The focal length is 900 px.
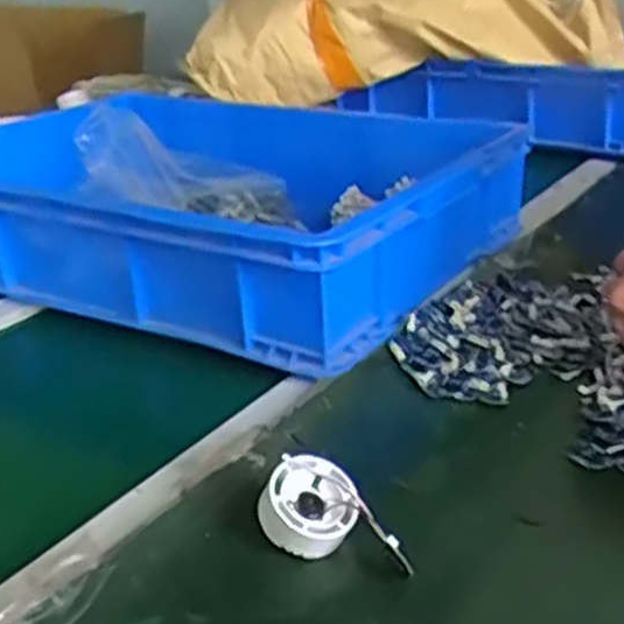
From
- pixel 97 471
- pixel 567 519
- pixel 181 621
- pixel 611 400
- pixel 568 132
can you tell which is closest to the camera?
pixel 181 621

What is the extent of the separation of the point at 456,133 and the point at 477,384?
381 millimetres

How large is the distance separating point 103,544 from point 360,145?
0.638 metres

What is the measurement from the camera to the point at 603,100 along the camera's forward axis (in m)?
1.230

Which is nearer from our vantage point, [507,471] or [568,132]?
[507,471]

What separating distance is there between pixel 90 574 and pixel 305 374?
253mm

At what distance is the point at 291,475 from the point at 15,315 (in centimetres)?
43.7

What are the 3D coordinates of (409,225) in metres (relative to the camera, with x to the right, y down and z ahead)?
(0.083, -0.073, 0.758)

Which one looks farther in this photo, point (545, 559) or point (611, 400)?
point (611, 400)

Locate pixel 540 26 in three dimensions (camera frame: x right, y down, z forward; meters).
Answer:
(0.338, -0.422, 1.320)

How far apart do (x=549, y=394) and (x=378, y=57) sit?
816 mm

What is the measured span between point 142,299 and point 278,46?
2.183 ft

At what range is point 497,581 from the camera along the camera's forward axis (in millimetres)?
493

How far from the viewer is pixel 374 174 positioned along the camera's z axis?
1.010m

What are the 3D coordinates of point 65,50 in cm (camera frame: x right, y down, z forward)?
(-65.5, -69.6, 238.5)

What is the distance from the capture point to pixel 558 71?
49.42 inches

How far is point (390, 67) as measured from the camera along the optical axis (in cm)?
137.1

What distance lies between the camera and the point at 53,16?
2339 millimetres

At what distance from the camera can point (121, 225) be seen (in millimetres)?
761

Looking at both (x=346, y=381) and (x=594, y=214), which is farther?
(x=594, y=214)

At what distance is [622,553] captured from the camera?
0.532m

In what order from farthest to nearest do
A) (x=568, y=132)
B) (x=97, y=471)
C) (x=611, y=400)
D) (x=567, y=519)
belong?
(x=568, y=132), (x=97, y=471), (x=611, y=400), (x=567, y=519)

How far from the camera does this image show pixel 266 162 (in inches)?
39.98
